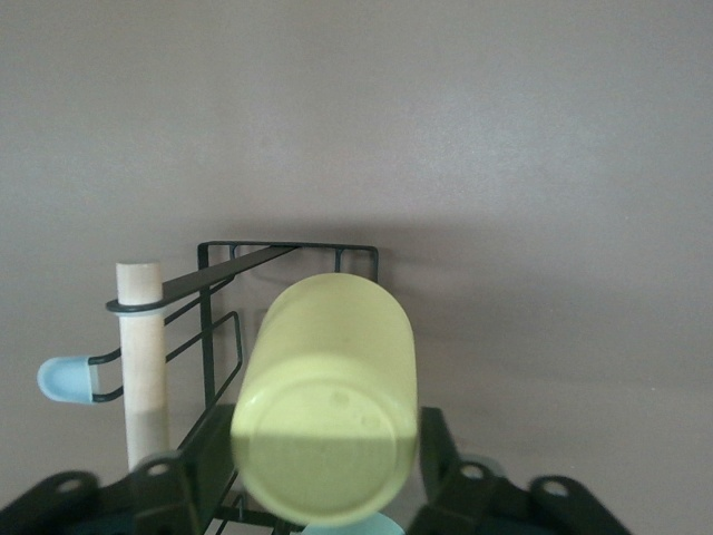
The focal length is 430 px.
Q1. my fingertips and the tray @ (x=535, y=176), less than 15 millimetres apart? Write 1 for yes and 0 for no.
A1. I don't see any tray in this image.

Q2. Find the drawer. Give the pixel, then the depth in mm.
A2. I don't see any drawer in this image.

